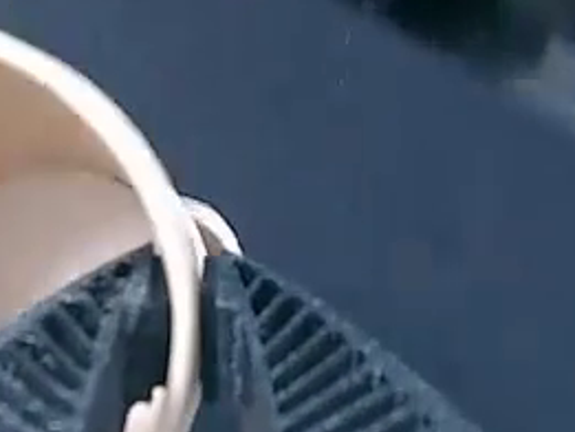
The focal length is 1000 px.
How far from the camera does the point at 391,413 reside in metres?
0.105

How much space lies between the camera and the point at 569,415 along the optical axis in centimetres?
39.6

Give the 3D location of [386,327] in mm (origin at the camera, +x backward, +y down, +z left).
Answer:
(-395, 42, -38)

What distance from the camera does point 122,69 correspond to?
1.384ft

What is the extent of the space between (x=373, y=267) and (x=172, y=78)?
0.117 meters

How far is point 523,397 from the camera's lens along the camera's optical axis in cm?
39.5

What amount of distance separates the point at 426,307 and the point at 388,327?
1.9 cm

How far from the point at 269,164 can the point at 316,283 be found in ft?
0.178

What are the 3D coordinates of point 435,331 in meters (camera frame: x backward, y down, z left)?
(-0.398, 0.044, -0.057)

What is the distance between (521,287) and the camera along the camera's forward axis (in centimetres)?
41.5

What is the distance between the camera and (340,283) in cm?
39.8

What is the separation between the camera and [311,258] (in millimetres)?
401

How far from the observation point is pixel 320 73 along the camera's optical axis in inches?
17.35

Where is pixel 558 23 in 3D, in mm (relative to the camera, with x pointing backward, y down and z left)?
(-1393, -269, -378)

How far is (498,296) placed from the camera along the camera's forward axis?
0.411 metres
